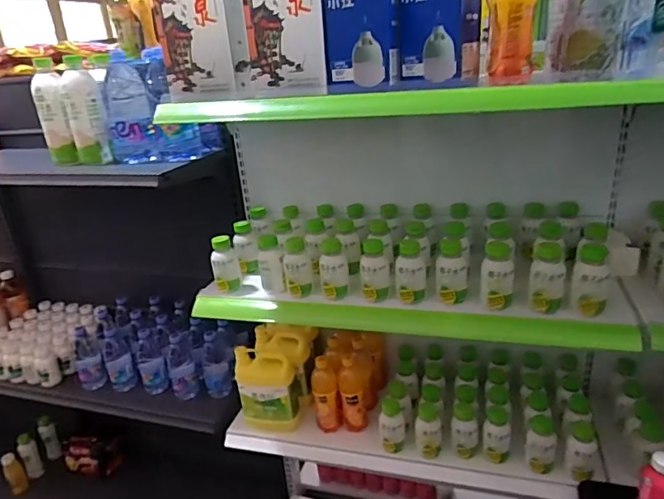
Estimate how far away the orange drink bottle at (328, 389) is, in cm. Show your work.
Endpoints: (321, 355), (330, 432)
True size ≈ 19.6 cm
Size in the image = √((330 − 321)² + (432 − 355)²) = 78 px
Focal length ≈ 480 px
Distance from the camera = focal length × true size / size in the image = 480 × 19.6 / 78 = 120.6 cm
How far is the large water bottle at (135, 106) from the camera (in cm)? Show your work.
Endpoints: (119, 49), (137, 163)
True size ≈ 27.2 cm
Size in the image = √((137 − 119)² + (163 − 49)²) = 115 px
Distance from the camera = focal length × true size / size in the image = 480 × 27.2 / 115 = 113.5 cm
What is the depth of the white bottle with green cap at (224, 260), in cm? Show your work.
Endpoints: (218, 235), (231, 292)
True size ≈ 13.3 cm
Size in the image = √((231 − 218)² + (292 − 235)²) = 58 px
Distance from the camera = focal length × true size / size in the image = 480 × 13.3 / 58 = 110.1 cm
